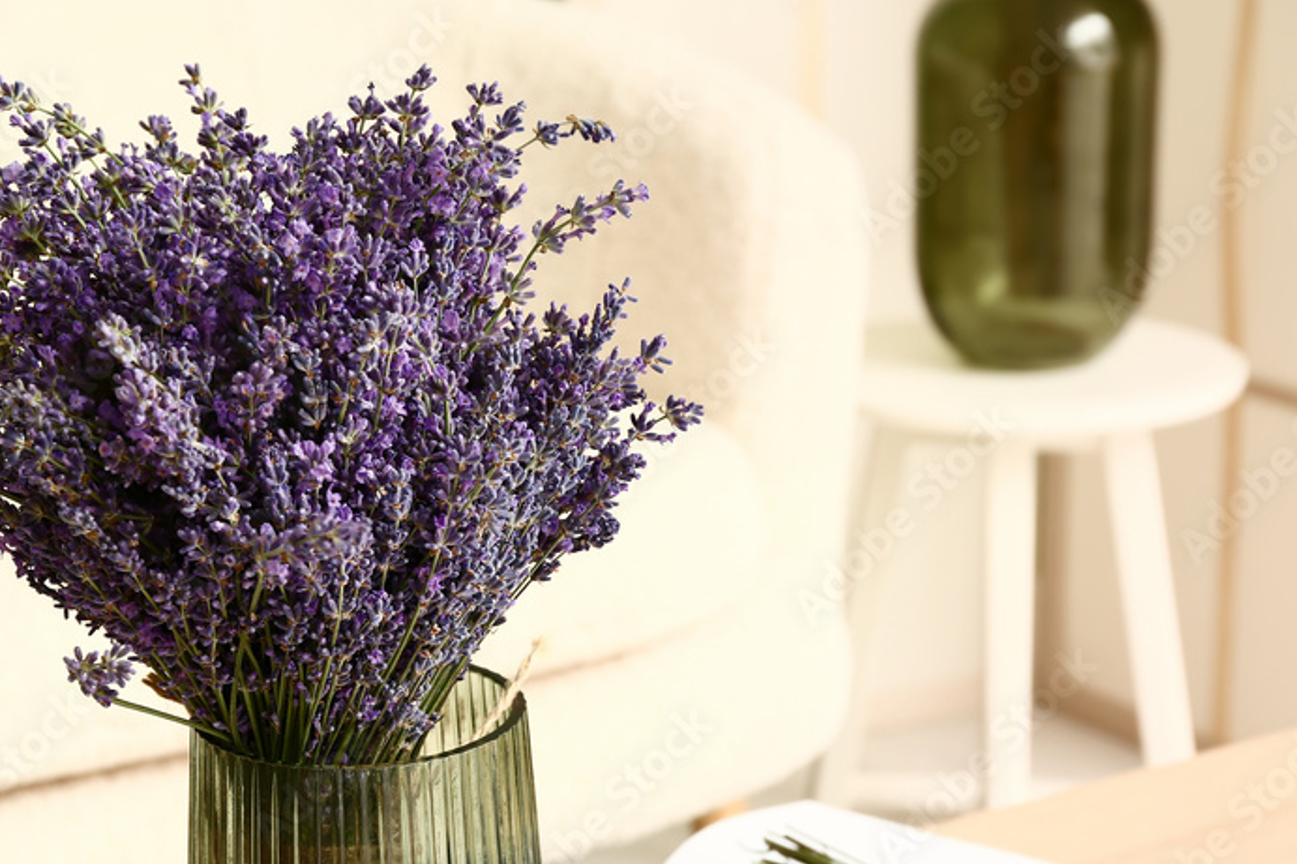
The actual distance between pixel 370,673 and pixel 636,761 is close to 0.91m.
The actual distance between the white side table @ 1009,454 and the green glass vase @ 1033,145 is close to 0.26m.
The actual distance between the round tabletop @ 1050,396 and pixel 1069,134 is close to 0.22m.
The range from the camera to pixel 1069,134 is 2.55m.
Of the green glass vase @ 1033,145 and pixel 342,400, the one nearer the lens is pixel 342,400.
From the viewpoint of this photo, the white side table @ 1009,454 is 2.53m away.
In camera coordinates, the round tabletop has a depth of 2.50m.
